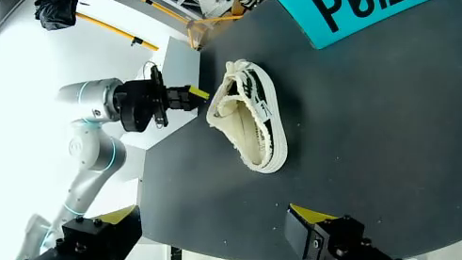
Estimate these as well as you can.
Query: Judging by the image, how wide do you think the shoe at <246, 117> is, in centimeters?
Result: 12.8
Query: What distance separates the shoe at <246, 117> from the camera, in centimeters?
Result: 37.6
